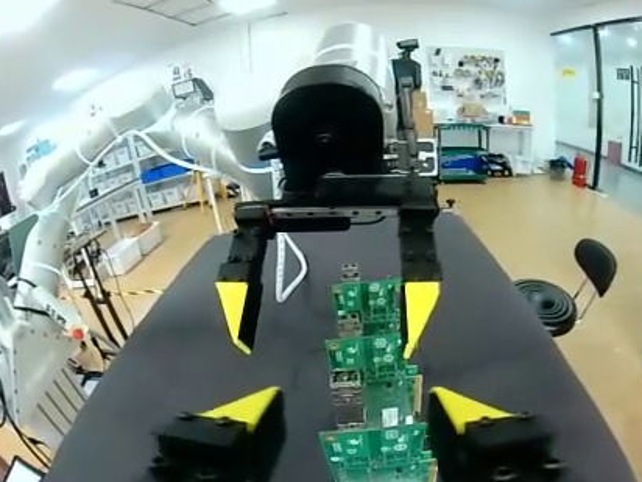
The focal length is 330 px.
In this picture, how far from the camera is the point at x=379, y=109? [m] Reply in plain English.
From where the picture was taken, the point at x=379, y=109 is about 0.17 m away.

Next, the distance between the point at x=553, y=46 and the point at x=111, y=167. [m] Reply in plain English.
The point at x=553, y=46 and the point at x=111, y=167 sit about 6.76 m from each other.

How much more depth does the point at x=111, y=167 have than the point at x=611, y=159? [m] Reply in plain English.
Relative to the point at x=611, y=159, the point at x=111, y=167 is further back by 1.68 m.

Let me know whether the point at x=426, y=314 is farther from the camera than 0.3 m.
No.

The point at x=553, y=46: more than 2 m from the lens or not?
Yes.

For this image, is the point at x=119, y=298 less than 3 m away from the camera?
Yes.

